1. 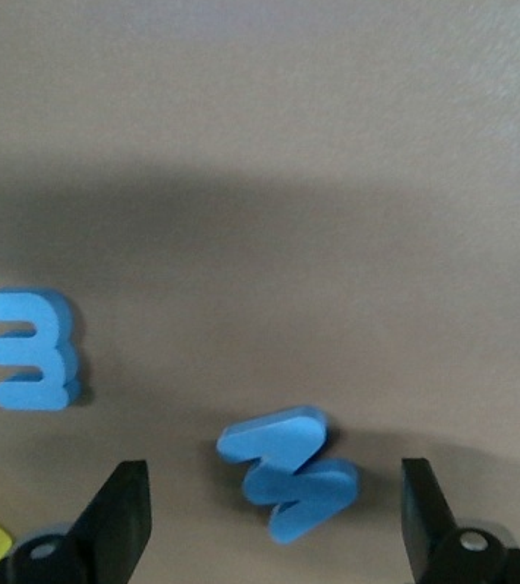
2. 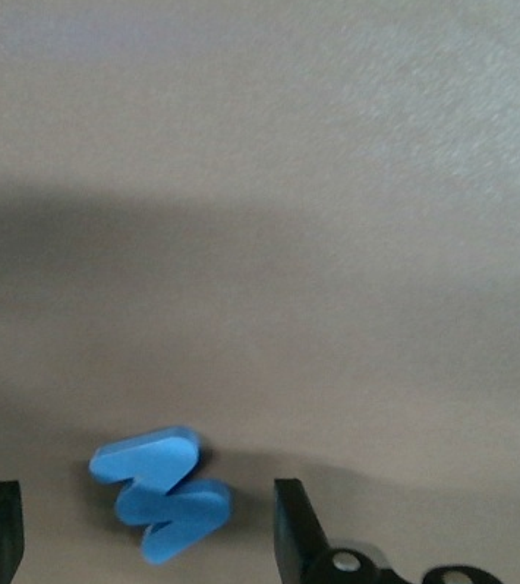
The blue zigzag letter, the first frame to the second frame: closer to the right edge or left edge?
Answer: left edge
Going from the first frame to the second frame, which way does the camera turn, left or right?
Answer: right
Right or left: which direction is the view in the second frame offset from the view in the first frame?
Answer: right
